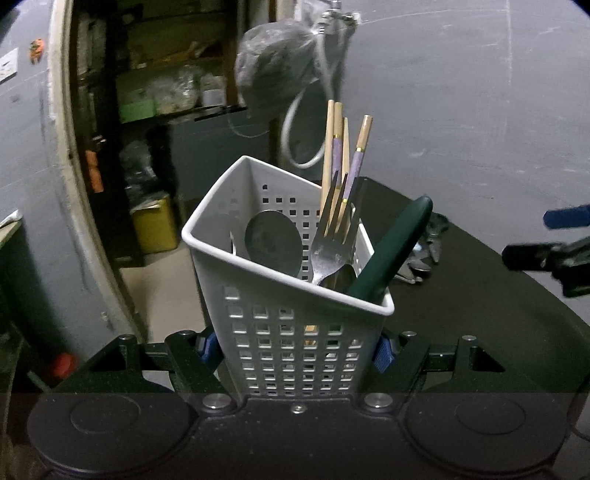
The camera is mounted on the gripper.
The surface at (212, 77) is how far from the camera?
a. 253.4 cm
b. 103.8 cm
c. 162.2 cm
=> c
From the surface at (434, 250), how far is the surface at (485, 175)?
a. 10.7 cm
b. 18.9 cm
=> b
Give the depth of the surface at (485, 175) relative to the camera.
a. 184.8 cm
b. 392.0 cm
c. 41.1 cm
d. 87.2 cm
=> c
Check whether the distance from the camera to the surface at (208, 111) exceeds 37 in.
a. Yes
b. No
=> a
